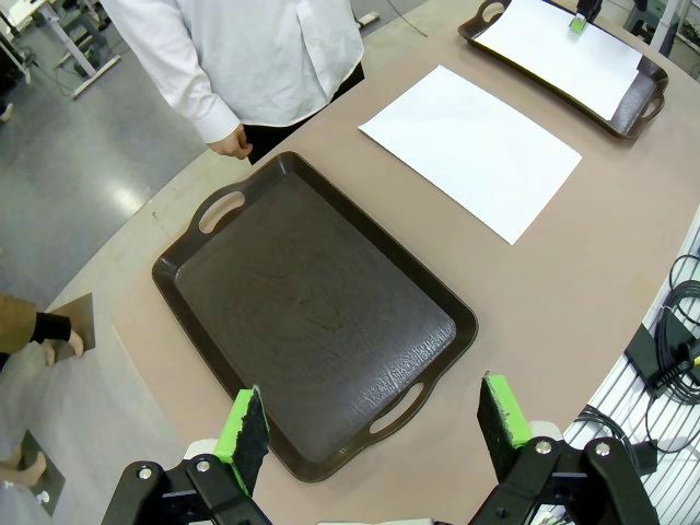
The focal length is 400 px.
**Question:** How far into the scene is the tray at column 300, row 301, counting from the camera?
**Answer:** 52.0 centimeters

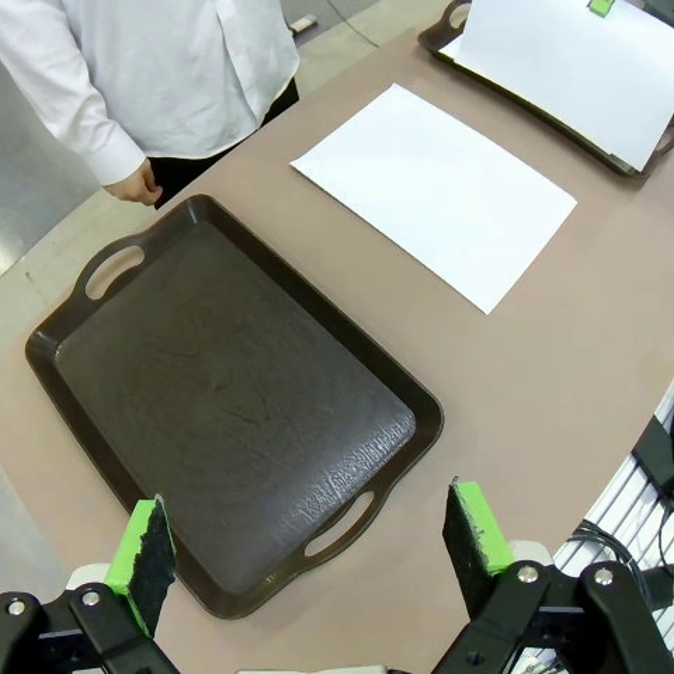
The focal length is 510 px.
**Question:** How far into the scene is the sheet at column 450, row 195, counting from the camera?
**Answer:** 56.7 centimeters

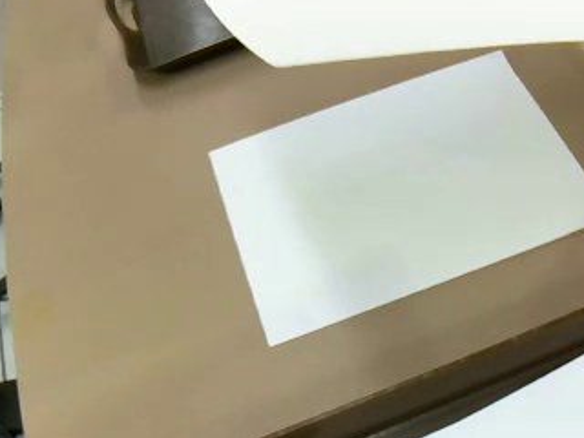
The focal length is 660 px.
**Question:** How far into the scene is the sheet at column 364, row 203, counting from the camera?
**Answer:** 54.2 centimeters

